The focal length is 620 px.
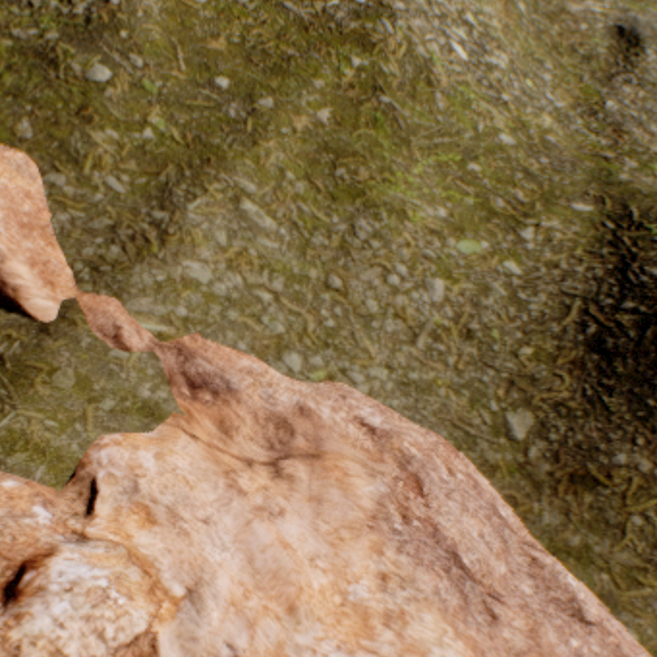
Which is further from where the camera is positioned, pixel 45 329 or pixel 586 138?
pixel 586 138

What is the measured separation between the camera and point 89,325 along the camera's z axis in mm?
23325

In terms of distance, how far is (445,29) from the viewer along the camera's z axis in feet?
153

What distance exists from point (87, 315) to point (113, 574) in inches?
443

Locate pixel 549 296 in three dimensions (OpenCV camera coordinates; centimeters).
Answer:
(1044, -119, 3268)

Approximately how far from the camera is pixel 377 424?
2442 cm

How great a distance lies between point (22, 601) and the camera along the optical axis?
14.0 meters

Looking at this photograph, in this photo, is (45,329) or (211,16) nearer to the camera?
(45,329)

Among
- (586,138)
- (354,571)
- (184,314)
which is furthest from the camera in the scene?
(586,138)

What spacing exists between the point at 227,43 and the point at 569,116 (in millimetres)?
25288

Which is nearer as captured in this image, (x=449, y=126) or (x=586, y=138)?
(x=449, y=126)

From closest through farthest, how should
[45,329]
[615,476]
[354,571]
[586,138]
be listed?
1. [354,571]
2. [45,329]
3. [615,476]
4. [586,138]

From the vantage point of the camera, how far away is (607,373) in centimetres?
2965

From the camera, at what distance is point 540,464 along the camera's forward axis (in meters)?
27.0

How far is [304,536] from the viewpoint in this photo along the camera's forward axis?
19.8 meters

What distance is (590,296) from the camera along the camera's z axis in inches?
1275

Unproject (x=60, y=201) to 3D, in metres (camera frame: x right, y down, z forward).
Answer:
(-12.07, -5.55, 27.49)

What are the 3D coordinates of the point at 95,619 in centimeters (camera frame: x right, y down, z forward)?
(-600, 751, 1434)

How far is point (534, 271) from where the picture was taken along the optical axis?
1337 inches

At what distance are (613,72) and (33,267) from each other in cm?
4914

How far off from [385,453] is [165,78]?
2390cm

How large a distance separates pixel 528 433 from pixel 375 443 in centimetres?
795

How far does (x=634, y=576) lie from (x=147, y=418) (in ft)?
64.9
